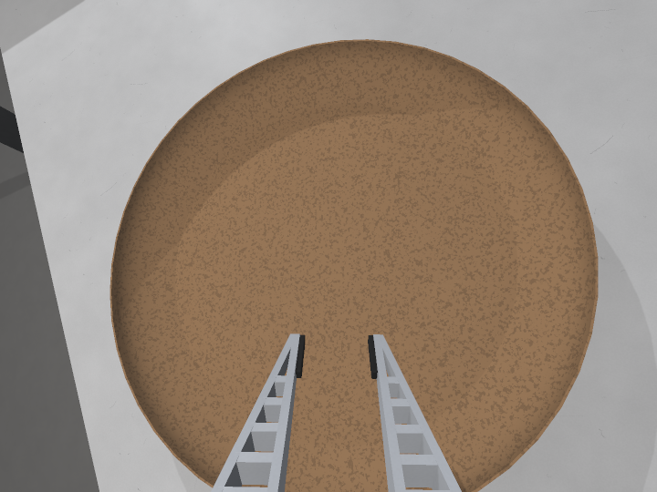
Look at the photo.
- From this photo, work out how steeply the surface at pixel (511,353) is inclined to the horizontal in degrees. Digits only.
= 25
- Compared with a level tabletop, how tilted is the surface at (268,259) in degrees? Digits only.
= 0
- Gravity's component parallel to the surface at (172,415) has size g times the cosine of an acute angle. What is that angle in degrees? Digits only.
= 40
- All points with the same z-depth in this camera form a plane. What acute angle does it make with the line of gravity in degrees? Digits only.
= 72
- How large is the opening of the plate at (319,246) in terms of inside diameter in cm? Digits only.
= 26.6
